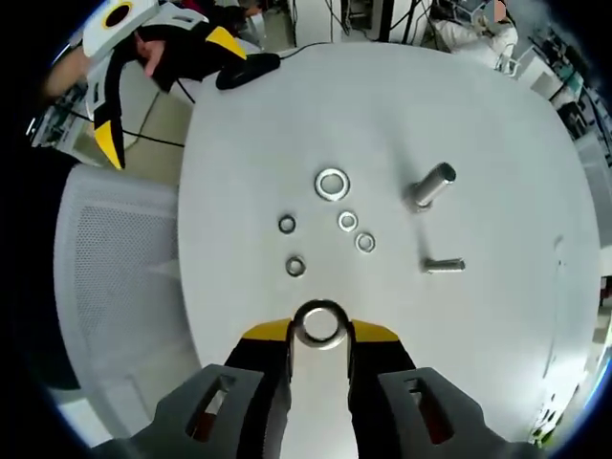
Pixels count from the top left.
The real width of the washer seen at (328, 172) is roughly 34 mm.
Along the camera's viewing axis, the washer seen at (328, 172) is 200 mm out.
